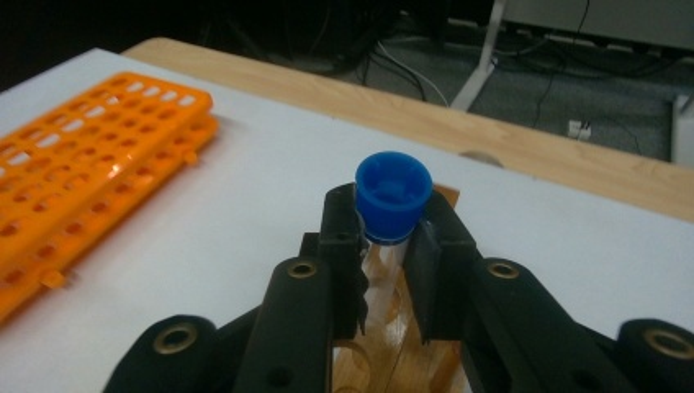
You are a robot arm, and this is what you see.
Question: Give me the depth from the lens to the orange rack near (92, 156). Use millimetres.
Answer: Approx. 272 millimetres

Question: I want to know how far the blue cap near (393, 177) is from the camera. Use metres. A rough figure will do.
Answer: Approx. 0.09 metres

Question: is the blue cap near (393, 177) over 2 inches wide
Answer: Nope

